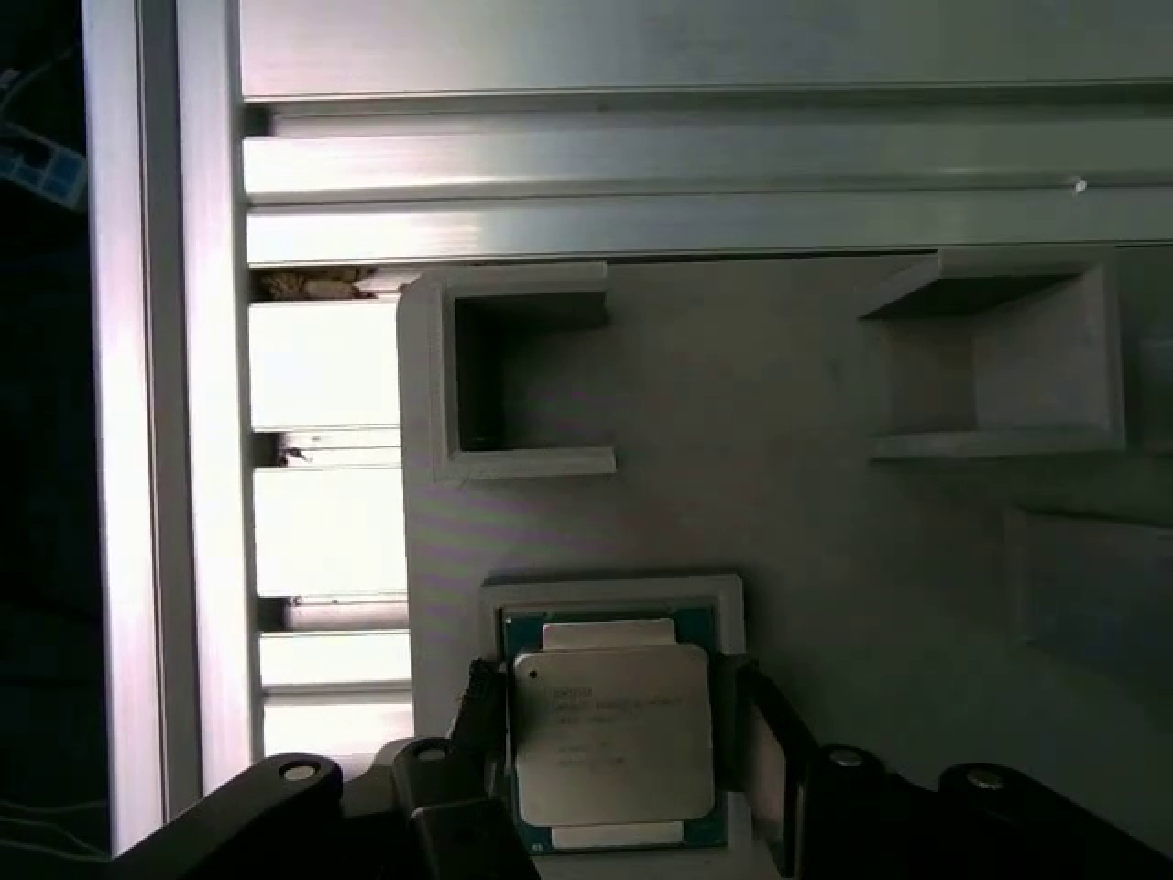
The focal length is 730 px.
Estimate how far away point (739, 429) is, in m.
0.168
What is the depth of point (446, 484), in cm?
16.8
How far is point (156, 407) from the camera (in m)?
0.173
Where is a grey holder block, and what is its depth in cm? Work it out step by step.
Position in the image: (999, 334)
Edges: (886, 358), (1119, 345)
Apparent size = sqrt((1119 - 886)^2 + (358 - 345)^2) = 233 px
Actual size: about 4.7 cm
Distance from the camera = focal length * actual size / apparent size = 730 * 4.7 / 233 = 14.7 cm
